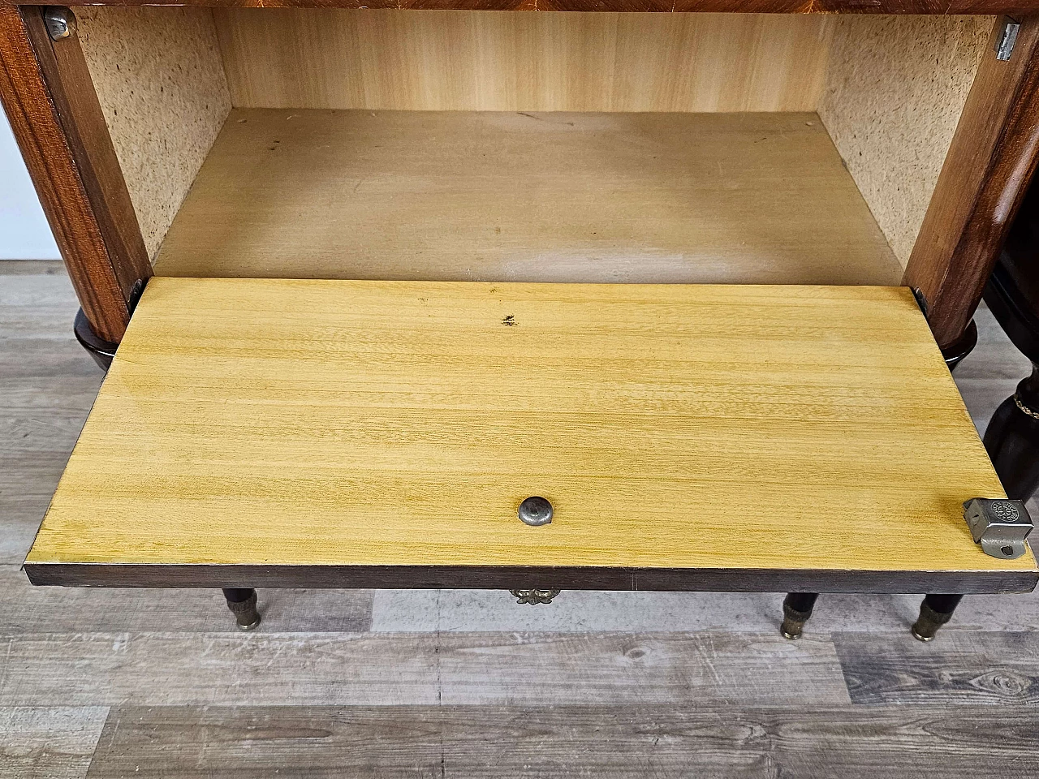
Prompt: Could you tell me how far apart the metal lock plate seen at 998,526 and the light maple wood panel seen at 528,423 really are? No need to be exact. Reply in plain English.
Response: My estimate is 259 mm.

Prompt: Report the depth value at the light maple wood panel seen at 528,423. No need to be exact. Reply in plain English.
Response: Roughly 804 mm.

Prompt: Work out how far the metal lock plate is from the camera's viewpoint. No need to be exact. Reply in plain English.
Response: It's 740 mm away.

Prompt: Distance of point 77,488 relative to point 632,33? No need to be exact. Reply in plain English.
Response: ~579 mm

Prompt: Please determine how far apart point 390,365 and point 553,196 are. No need to be exact. Reply in plain English.
Response: It's about 241 mm.

Prompt: Can you tell me which is farther away, point 553,196 or point 390,365? Reply in plain English.
Response: It would be point 553,196.

